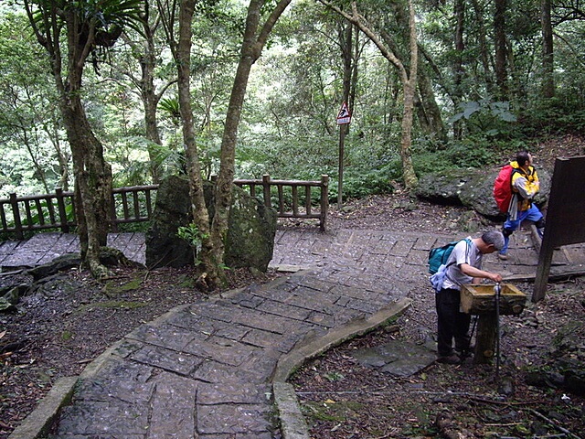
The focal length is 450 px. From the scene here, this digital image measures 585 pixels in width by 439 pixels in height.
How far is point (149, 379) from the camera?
132 inches

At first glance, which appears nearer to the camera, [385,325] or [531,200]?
[385,325]

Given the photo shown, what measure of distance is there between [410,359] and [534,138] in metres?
8.83

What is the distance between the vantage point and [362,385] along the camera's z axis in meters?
3.70

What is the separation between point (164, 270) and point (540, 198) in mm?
6787

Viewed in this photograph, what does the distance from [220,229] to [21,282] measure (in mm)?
2715

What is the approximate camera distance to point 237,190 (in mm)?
5664

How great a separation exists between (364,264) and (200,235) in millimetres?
3150

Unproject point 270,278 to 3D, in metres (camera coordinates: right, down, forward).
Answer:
(-0.29, 0.76, 5.89)

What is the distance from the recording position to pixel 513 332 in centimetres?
480

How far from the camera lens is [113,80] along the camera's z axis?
11.6 metres

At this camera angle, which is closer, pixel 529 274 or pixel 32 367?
pixel 32 367

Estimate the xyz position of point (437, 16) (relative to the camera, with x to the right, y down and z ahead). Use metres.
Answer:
(4.26, -5.95, 13.35)

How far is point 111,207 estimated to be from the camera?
28.7 ft

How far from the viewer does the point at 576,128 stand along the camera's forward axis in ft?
35.0

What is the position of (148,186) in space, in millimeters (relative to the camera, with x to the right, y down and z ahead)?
(-2753, -638, 8688)

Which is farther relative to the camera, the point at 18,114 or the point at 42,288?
the point at 18,114

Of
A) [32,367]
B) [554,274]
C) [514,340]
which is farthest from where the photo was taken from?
[554,274]

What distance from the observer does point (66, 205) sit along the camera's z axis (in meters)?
9.49

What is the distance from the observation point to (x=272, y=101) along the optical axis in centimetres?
1596

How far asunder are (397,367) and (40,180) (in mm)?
12926

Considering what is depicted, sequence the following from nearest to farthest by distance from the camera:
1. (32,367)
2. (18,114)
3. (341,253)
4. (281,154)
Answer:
(32,367) → (341,253) → (18,114) → (281,154)

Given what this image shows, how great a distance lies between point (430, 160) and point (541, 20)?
464cm
